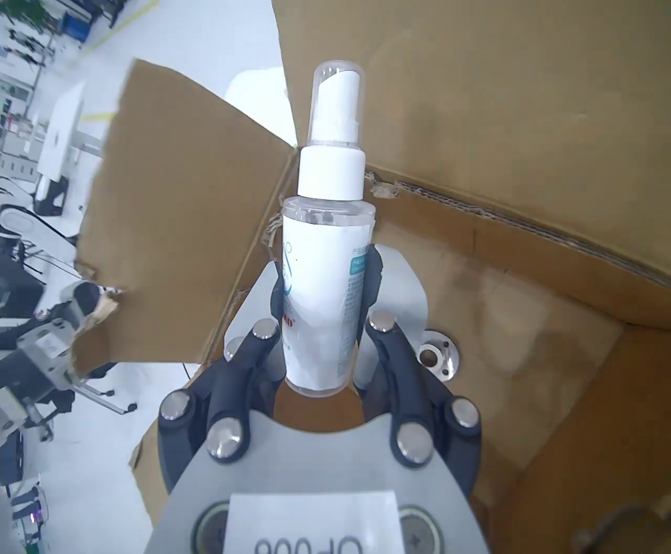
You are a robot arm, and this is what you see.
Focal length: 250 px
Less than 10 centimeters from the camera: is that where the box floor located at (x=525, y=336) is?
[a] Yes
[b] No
[b]
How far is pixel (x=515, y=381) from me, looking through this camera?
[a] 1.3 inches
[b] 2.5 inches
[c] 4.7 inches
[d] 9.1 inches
[d]
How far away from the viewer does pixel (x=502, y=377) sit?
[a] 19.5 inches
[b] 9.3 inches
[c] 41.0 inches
[b]
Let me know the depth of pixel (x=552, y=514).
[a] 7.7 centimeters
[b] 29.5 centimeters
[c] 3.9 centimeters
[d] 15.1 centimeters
[d]
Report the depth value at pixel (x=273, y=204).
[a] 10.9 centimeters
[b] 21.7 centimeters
[b]
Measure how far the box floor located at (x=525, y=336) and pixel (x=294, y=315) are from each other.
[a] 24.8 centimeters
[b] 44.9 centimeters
[a]
